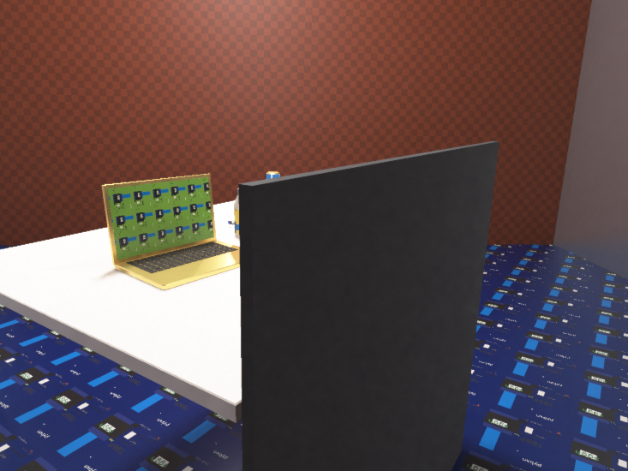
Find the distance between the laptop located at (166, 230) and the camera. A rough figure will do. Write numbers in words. One hundred twenty-two centimetres.
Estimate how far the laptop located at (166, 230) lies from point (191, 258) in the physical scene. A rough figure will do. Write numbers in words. Eleven centimetres.
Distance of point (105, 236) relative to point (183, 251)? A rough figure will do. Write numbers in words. Thirty-three centimetres.
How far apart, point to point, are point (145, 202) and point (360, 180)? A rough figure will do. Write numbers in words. Sixty-six centimetres.
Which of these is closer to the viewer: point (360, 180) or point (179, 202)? Point (360, 180).
